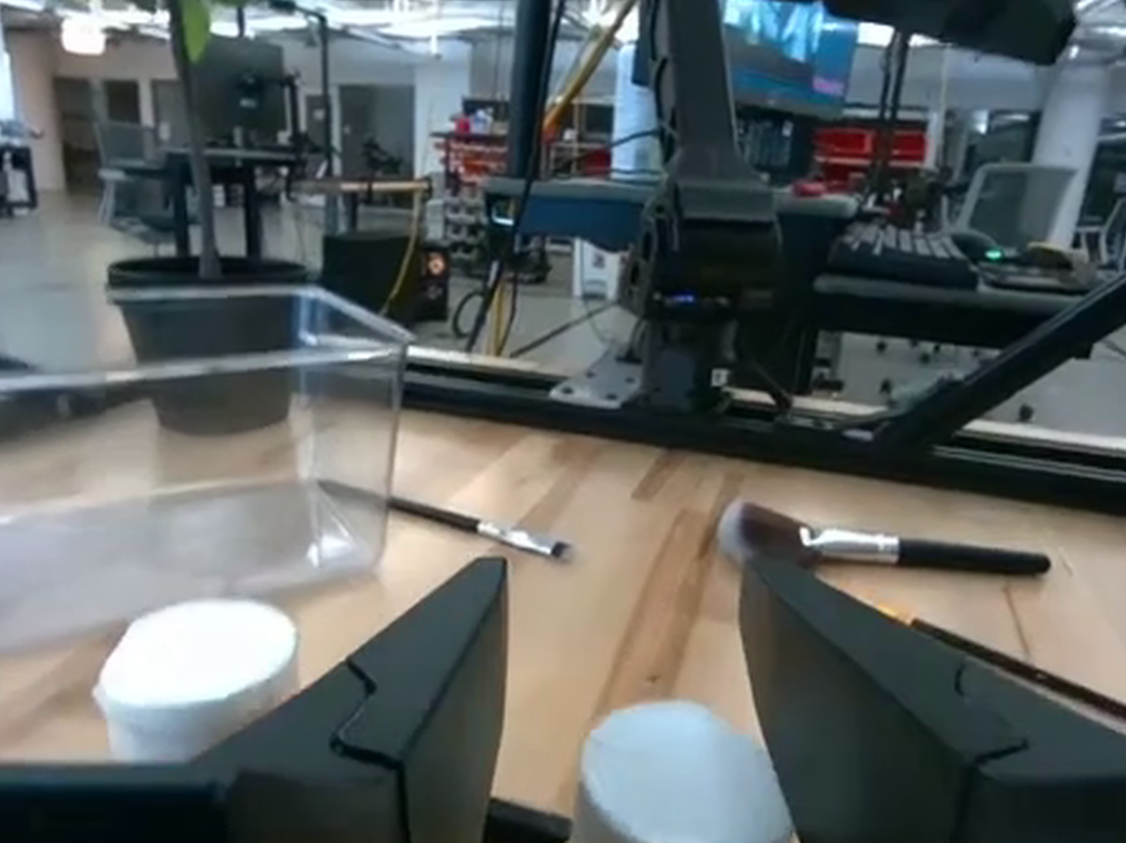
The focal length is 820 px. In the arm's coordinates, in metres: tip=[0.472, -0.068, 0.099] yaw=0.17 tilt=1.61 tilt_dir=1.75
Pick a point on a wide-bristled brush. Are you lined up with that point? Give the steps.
Wide-bristled brush: pixel (879, 551)
Going straight down, the gripper lands: below the picture
Gap right in the picture ≈ 0.145 m
Gap up in the picture ≈ 0.249 m
Picture right, in the arm's axes = (cos(yaw), sin(yaw)) = (cos(0.17), sin(0.17)) = (0.986, 0.169)
Picture up, in the arm's axes = (-sin(yaw), cos(yaw)) = (-0.169, 0.986)
Move = gap right × picture right + gap up × picture up = 0.145 × (0.986, 0.169) + 0.249 × (-0.169, 0.986) = (0.101, 0.270) m
New position = tip + move = (0.472, -0.068) + (0.101, 0.270) = (0.573, 0.202) m
Distance to move = √(0.101² + 0.270²) = 0.288 m
Lined up (within 0.02 m)? 0.288 ≥ 0.02, so no
